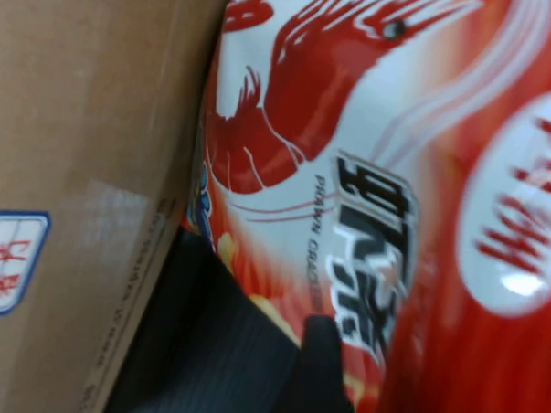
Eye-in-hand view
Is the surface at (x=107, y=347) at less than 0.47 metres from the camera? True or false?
true

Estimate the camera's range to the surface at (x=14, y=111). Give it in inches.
Its depth is about 6 inches.

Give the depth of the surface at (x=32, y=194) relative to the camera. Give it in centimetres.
It's roughly 17 centimetres from the lens.

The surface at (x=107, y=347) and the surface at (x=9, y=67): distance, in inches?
Just about 6 inches.

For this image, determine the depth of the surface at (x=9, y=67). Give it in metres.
It's about 0.14 metres away.

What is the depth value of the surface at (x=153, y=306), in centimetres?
The camera is 29 centimetres from the surface at (x=153, y=306).

